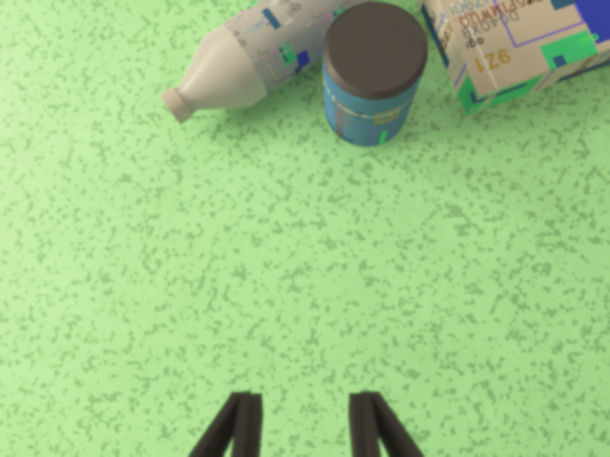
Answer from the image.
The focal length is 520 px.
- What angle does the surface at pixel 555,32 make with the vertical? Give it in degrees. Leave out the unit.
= 90
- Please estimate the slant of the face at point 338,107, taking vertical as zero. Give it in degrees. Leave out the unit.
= 0
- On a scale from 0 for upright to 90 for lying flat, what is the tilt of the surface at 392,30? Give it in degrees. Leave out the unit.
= 90
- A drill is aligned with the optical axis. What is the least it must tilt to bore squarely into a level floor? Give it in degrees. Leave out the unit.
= 10
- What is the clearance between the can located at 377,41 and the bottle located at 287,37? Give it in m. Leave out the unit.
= 0.015
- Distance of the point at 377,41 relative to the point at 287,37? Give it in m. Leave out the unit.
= 0.088
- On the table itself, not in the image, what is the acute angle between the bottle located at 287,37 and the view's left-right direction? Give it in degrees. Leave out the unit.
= 35
